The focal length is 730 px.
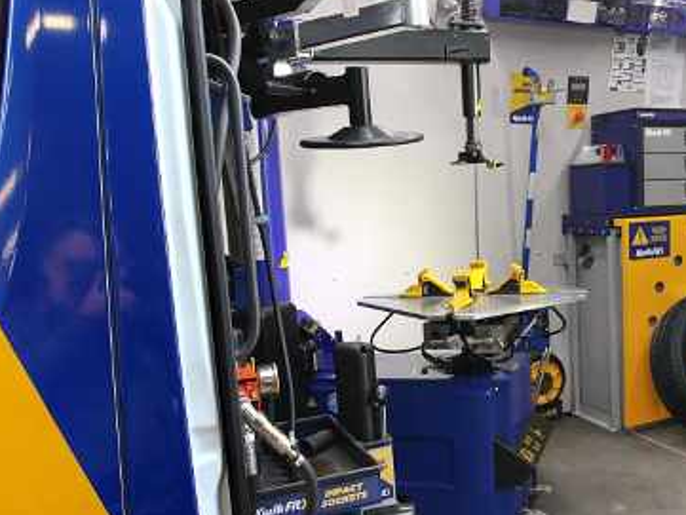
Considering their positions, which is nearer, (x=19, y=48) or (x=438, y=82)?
(x=19, y=48)

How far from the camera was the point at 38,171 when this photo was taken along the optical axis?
84cm

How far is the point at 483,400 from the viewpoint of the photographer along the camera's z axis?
2709 millimetres

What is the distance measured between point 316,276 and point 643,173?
1.93 m

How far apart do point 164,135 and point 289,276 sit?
3.15 m

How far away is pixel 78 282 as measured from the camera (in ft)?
2.74

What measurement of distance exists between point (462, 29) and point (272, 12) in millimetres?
568

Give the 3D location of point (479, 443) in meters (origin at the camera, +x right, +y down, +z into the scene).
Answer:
(0.53, 0.73, 2.74)

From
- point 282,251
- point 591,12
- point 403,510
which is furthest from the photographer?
point 591,12

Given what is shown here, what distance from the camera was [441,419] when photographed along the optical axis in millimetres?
2806

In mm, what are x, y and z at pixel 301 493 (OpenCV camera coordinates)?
(-84, 517, 1606)

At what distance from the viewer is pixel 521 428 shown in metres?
2.93

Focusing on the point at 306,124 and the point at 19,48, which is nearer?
the point at 19,48

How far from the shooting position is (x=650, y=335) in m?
3.94

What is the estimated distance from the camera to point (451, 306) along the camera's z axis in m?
2.83

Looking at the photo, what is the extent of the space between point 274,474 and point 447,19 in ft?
4.05

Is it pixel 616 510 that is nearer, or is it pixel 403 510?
pixel 403 510

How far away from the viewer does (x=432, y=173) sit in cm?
433

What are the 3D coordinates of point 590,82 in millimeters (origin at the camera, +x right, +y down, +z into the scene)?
(1620, -1147, 4612)

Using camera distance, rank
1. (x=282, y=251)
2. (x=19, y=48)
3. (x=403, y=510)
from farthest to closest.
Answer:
(x=282, y=251), (x=403, y=510), (x=19, y=48)

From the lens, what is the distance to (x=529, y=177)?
14.7 feet

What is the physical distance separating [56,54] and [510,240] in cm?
389

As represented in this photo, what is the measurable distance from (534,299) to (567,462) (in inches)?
48.1
